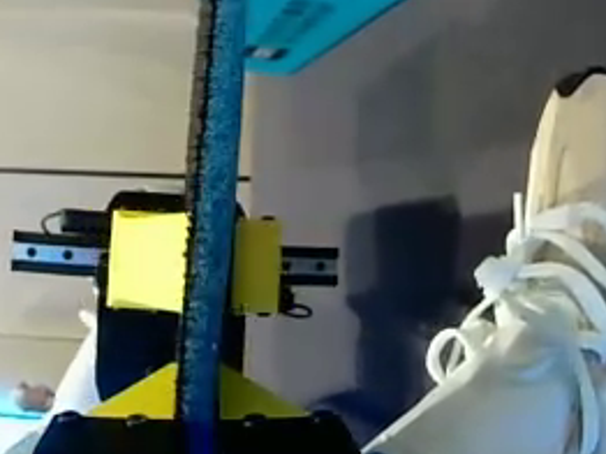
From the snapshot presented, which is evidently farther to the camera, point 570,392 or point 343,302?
point 343,302

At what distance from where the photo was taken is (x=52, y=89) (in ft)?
4.880

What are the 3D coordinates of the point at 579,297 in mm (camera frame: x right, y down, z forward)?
(100, 26, 154)

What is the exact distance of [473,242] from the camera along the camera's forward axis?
0.336 meters

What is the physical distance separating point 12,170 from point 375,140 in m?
1.386

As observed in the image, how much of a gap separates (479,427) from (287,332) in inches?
23.16

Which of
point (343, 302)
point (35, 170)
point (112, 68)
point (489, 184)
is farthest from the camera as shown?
point (112, 68)

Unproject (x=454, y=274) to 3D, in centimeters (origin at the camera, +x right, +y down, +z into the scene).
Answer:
(11.5, 3.6, 35.4)

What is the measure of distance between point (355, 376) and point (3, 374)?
1829 millimetres

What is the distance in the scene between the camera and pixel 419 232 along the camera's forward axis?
400 mm

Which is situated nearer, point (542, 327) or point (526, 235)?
point (542, 327)

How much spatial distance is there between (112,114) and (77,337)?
0.955 meters

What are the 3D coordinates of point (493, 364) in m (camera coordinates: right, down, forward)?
(0.068, 0.048, 0.157)

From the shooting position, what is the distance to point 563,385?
0.141 meters

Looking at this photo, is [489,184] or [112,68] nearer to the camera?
[489,184]

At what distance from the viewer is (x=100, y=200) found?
1.555 metres

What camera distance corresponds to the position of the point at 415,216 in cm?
40.6

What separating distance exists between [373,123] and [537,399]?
368mm

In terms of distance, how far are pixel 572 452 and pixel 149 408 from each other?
5.20 inches

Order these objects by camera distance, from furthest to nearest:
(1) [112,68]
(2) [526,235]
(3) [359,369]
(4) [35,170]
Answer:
(1) [112,68], (4) [35,170], (3) [359,369], (2) [526,235]

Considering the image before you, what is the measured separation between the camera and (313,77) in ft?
2.017

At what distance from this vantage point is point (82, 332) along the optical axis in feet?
6.044

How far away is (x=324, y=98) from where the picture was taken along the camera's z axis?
1.925 ft
